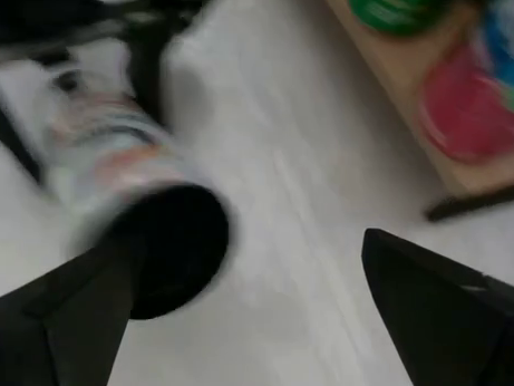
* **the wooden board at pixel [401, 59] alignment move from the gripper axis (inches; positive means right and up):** (+4.0, +2.1)
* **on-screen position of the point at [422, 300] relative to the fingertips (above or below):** below
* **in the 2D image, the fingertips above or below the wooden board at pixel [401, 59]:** below
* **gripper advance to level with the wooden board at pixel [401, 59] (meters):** 0.136
